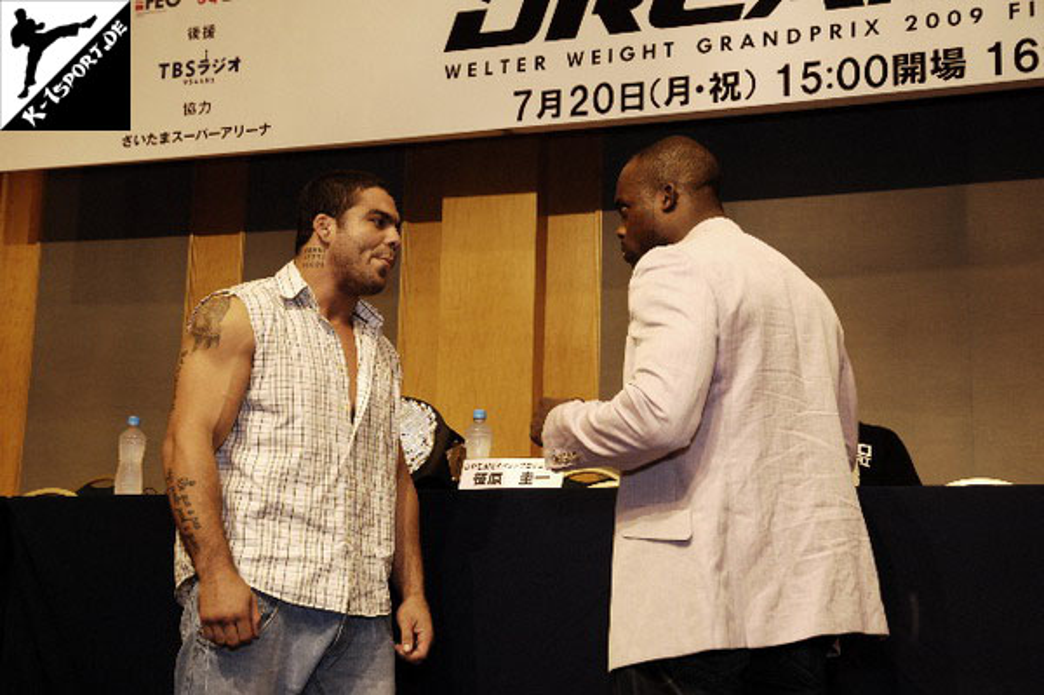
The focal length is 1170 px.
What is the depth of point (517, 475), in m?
2.893
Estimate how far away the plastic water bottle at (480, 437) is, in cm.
407.8
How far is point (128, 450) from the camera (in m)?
4.477
